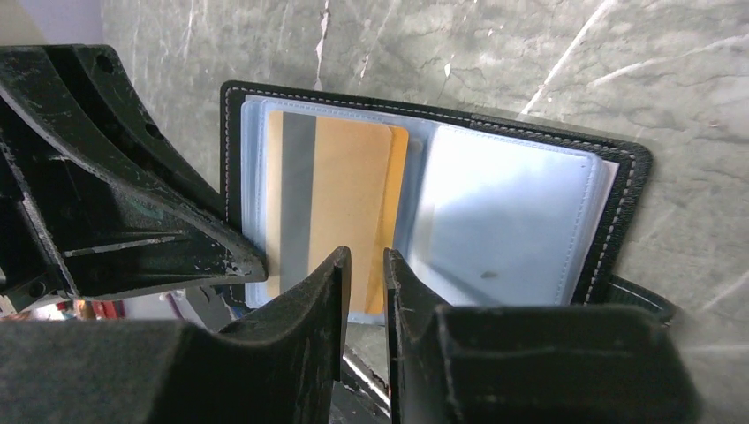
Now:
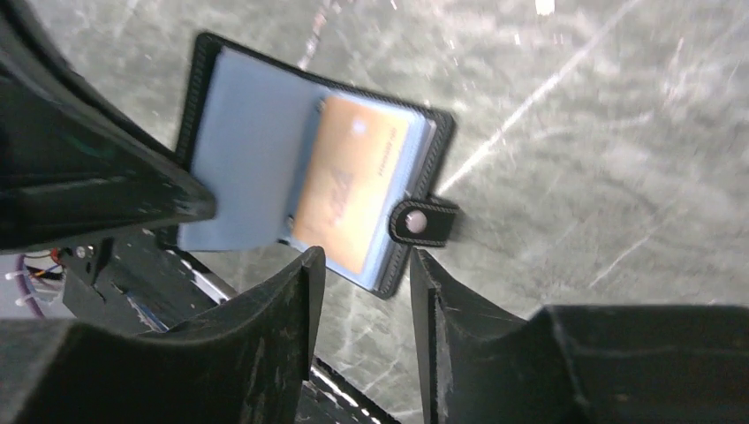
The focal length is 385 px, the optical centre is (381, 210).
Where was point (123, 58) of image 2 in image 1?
[192, 77]
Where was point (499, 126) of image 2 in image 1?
[541, 79]
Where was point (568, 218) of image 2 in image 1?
[658, 204]
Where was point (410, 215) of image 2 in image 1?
moved
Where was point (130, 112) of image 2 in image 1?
[202, 126]
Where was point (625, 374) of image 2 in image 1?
on the gripper
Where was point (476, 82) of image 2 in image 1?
[504, 23]
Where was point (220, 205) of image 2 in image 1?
moved
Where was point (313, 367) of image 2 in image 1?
[367, 379]
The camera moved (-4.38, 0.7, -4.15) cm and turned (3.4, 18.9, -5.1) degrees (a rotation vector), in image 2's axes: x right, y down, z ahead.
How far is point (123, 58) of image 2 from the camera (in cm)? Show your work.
In image 1: (192, 77)
Lens distortion: small
Corrected for the turn = (192, 77) rotated by (-3.4, -18.9, 5.1) degrees = (20, 45)
Shift in x = 20 - 123 = -103 px
Pixels from centre = 20 - 381 = -361 px
Depth = (focal length * move right - pixels from centre * move ahead) / shift = (385 * (-4.38) - (-361) * (-4.15)) / (-103) = (-1686.3 - 1498.15) / (-103) = -3184.45 / (-103) = 30.9 cm
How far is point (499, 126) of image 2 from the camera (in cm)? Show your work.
In image 1: (541, 79)
Lens distortion: small
Corrected for the turn = (541, 79) rotated by (-3.4, -18.9, 5.1) degrees = (413, 121)
Shift in x = 413 - 499 = -86 px
Pixels from centre = 413 - 381 = 32 px
Depth = (focal length * move right - pixels from centre * move ahead) / shift = (385 * (-4.38) - 32 * (-4.15)) / (-86) = (-1686.3 - (-132.8)) / (-86) = -1553.5 / (-86) = 18.1 cm
